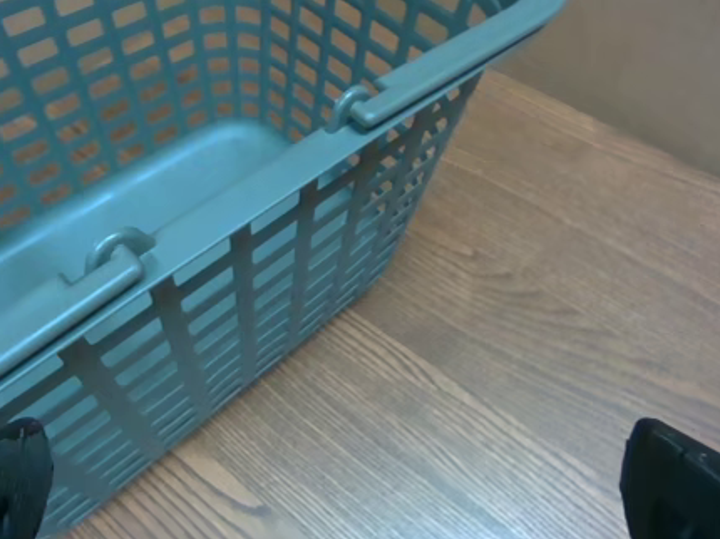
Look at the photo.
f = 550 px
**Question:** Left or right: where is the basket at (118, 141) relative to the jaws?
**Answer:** Left

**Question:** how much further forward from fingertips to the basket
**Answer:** Around 38.7 cm

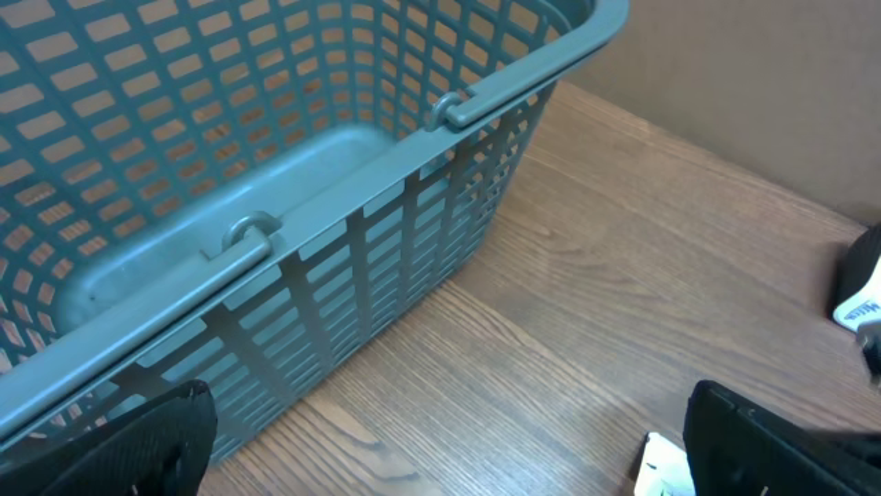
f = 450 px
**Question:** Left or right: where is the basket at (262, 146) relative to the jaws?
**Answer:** Left

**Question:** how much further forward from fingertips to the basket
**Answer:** Around 39.1 cm

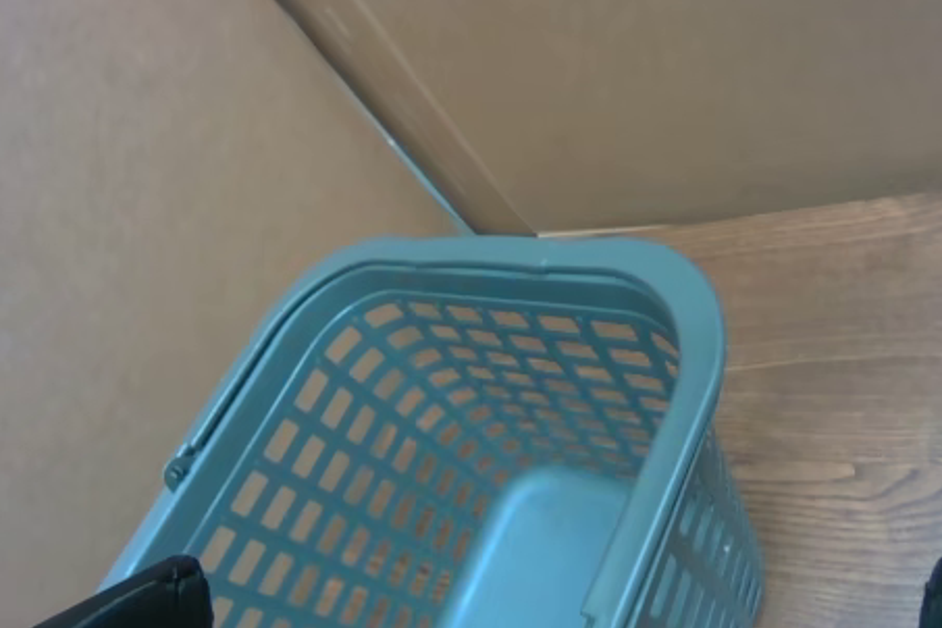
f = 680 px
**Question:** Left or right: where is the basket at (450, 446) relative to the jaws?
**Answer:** Left

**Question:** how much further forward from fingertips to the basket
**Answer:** Around 36.5 cm

